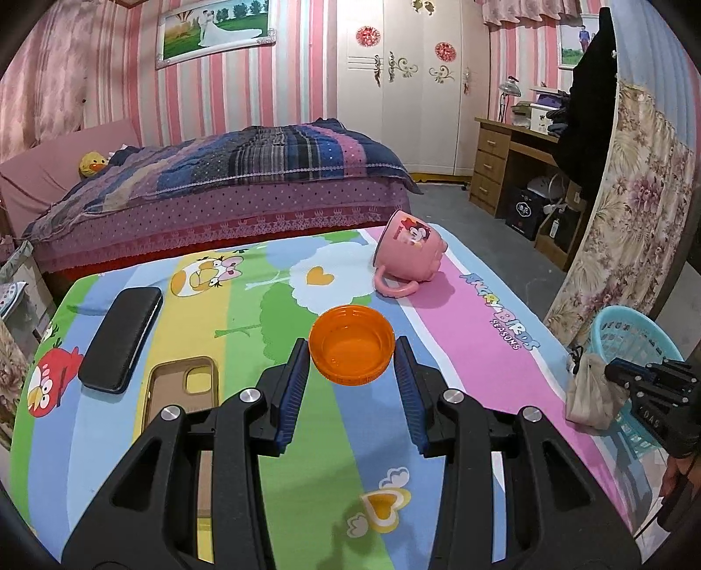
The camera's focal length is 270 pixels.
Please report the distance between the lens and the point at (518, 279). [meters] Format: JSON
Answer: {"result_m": 1.188}
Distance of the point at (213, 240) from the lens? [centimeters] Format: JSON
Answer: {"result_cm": 98.1}
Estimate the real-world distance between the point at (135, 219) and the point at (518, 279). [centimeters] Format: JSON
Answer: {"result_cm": 179.3}
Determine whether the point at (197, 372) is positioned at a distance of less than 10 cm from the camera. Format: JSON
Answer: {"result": false}
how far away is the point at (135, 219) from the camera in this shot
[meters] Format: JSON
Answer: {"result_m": 0.837}
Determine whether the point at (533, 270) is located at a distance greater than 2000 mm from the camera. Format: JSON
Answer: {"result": false}
